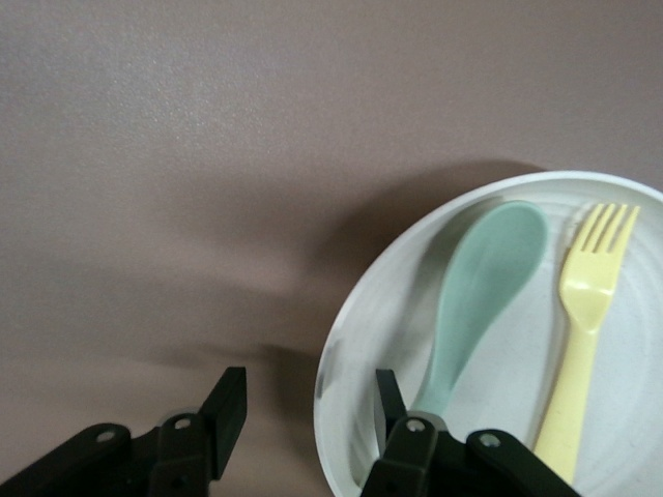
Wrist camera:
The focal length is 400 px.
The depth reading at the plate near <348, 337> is 176 mm.
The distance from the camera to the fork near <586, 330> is 189 mm.
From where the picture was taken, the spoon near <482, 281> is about 174 mm away.
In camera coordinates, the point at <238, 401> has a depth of 149 mm.
